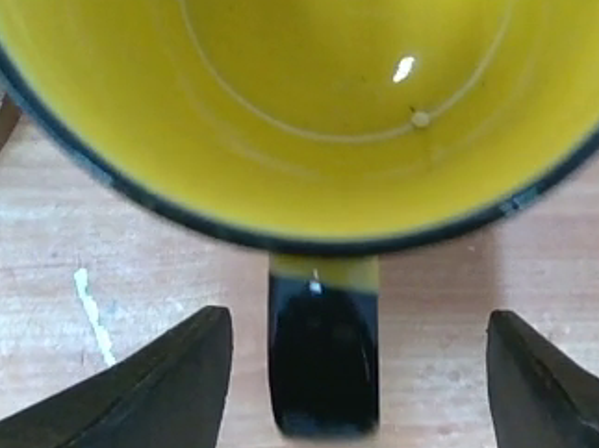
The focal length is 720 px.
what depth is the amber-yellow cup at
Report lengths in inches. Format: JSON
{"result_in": 6.4}
